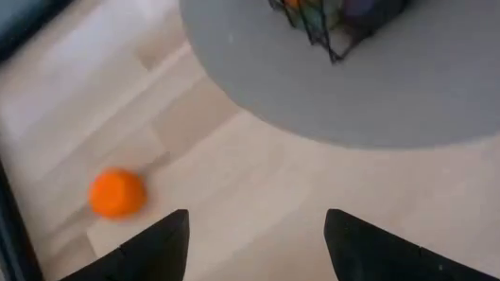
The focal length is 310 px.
- axial distance tip to the orange @ 116,195: 127 millimetres.
- the orange @ 116,195 left/right of gripper: Left.
